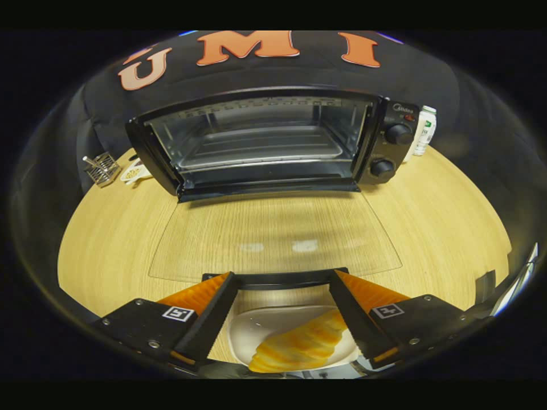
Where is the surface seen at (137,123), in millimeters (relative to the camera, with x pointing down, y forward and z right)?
(-127, 175, -183)

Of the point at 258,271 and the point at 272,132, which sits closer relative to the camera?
the point at 258,271

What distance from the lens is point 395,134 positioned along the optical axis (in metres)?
0.192

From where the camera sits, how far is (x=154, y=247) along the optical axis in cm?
26.5

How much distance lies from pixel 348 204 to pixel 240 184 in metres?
0.189

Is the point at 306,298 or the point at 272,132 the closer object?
the point at 306,298

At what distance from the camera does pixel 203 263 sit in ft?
0.787

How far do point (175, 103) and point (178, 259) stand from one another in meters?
0.250

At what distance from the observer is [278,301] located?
0.647 feet

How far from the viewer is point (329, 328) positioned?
0.508ft

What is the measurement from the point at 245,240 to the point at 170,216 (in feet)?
0.530

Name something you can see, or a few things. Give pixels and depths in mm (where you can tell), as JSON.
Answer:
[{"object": "ridged golden croissant", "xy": [299, 344], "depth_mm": 143}, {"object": "boxy black toaster oven", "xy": [278, 142]}, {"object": "smooth white plate", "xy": [254, 330], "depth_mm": 171}]

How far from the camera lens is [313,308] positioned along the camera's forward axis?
0.600 ft

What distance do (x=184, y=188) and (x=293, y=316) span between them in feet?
0.924

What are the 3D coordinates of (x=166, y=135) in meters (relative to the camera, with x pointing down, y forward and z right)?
(-0.125, 0.234, -0.166)

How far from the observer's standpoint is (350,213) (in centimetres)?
28.5

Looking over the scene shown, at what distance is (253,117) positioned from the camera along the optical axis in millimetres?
428

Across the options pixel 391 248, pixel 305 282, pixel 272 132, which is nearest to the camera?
pixel 305 282
